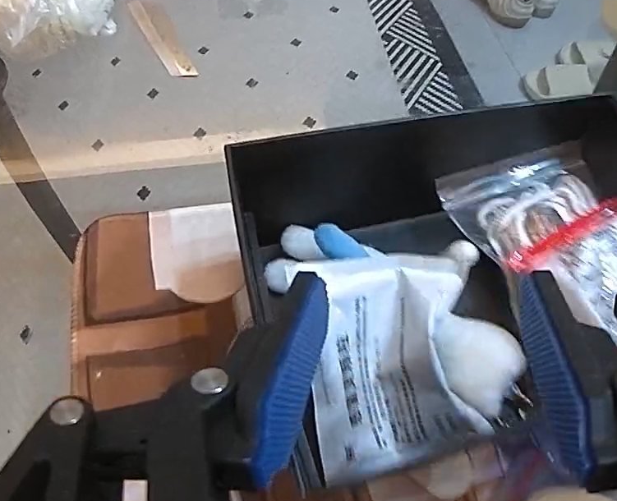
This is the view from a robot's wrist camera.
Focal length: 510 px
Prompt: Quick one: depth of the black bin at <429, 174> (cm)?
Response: Approximately 21.2 centimetres.

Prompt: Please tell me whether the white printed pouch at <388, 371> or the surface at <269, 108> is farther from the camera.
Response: The surface at <269, 108>.

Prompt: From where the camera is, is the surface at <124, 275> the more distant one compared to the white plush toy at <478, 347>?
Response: Yes.

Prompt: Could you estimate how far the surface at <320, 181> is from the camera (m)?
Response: Approximately 0.197 metres.

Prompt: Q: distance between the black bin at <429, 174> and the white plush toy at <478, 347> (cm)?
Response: Approximately 7.7 centimetres.

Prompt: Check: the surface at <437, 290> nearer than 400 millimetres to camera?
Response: Yes.

